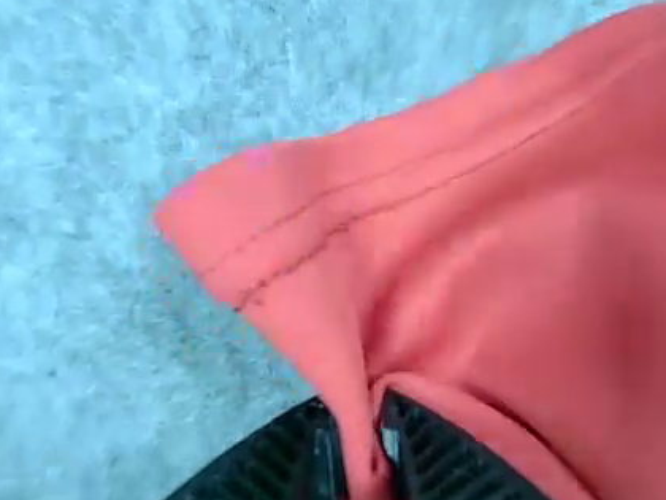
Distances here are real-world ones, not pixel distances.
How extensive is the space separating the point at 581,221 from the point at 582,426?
4.4cm

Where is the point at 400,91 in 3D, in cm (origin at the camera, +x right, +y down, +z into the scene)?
(1.4, -3.2, 14.6)

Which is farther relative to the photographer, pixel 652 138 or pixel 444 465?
pixel 652 138

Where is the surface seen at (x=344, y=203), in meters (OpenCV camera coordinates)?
(0.002, -0.009, 0.142)

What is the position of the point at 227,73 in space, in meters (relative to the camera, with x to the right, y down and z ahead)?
(-0.021, -0.034, 0.146)

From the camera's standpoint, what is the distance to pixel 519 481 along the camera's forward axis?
0.324ft

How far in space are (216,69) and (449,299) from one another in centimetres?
6.5

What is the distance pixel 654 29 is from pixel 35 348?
0.463ft

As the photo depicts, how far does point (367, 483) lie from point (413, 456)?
0.046ft

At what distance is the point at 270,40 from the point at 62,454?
0.323ft

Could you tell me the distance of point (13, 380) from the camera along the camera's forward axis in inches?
6.17

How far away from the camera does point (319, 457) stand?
118 millimetres

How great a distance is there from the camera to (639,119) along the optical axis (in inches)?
5.53

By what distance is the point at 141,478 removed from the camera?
16.1cm

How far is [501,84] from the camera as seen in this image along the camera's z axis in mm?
142

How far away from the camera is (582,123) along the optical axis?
0.141 metres

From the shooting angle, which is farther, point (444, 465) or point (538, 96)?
point (538, 96)

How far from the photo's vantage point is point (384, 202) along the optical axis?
0.143 meters

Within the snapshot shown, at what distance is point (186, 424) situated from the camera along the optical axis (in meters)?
0.158

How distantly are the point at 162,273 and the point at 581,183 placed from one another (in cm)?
8.7
